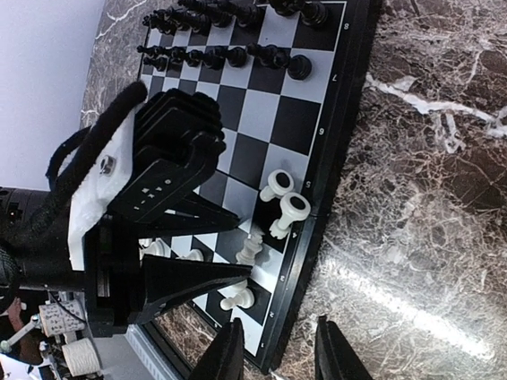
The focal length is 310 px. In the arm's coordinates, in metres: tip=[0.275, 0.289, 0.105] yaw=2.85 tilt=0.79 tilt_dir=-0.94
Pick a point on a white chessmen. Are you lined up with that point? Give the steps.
White chessmen: pixel (296, 207)
Spot straight below the gripper: (382, 267)
Gap right in the picture ~ -0.040 m
Gap up in the picture ~ 0.036 m
Picture right, in the arm's axes = (cos(yaw), sin(yaw)) = (cos(2.85), sin(2.85)) = (-0.958, 0.287)
Picture up, in the arm's axes = (-sin(yaw), cos(yaw)) = (-0.287, -0.958)
Move = gap right * picture right + gap up * picture up = -0.040 * (-0.958, 0.287) + 0.036 * (-0.287, -0.958) = (0.028, -0.046) m
Target = tip + move = (0.275, 0.289) + (0.028, -0.046) = (0.303, 0.243) m
Distance to move = sqrt(0.028**2 + (-0.046)**2) = 0.054 m
Lined up (within 0.02 m)? 0.054 >= 0.02, so no
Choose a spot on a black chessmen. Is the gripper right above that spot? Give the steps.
Black chessmen: pixel (249, 16)
Spot straight below the gripper: (382, 267)
Gap right in the picture ~ -0.079 m
Gap up in the picture ~ 0.166 m
Picture right, in the arm's axes = (cos(yaw), sin(yaw)) = (cos(2.85), sin(2.85)) = (-0.958, 0.287)
Picture up, in the arm's axes = (-sin(yaw), cos(yaw)) = (-0.287, -0.958)
Move = gap right * picture right + gap up * picture up = -0.079 * (-0.958, 0.287) + 0.166 * (-0.287, -0.958) = (0.028, -0.182) m
Target = tip + move = (0.275, 0.289) + (0.028, -0.182) = (0.303, 0.107) m
Distance to move = sqrt(0.028**2 + (-0.182)**2) = 0.184 m
Lined up (within 0.02 m)? 0.184 >= 0.02, so no
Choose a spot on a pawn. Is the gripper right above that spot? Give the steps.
Pawn: pixel (158, 62)
Spot straight below the gripper: (382, 267)
Gap right in the picture ~ -0.211 m
Gap up in the picture ~ 0.171 m
Picture right, in the arm's axes = (cos(yaw), sin(yaw)) = (cos(2.85), sin(2.85)) = (-0.958, 0.287)
Picture up, in the arm's axes = (-sin(yaw), cos(yaw)) = (-0.287, -0.958)
Move = gap right * picture right + gap up * picture up = -0.211 * (-0.958, 0.287) + 0.171 * (-0.287, -0.958) = (0.153, -0.224) m
Target = tip + move = (0.275, 0.289) + (0.153, -0.224) = (0.428, 0.065) m
Distance to move = sqrt(0.153**2 + (-0.224)**2) = 0.271 m
Lined up (within 0.02 m)? 0.271 >= 0.02, so no
